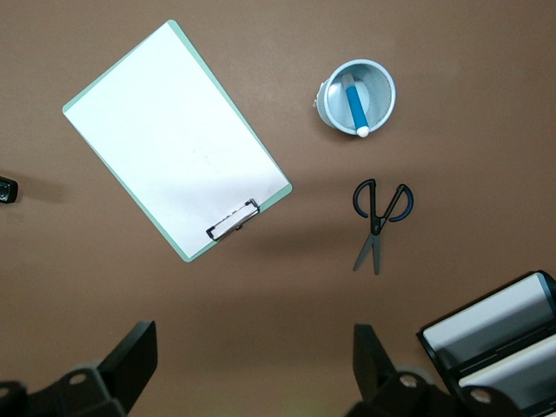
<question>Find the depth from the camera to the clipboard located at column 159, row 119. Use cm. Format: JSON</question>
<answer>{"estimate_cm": 51.5}</answer>
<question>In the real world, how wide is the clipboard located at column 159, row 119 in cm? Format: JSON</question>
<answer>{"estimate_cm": 30.6}</answer>
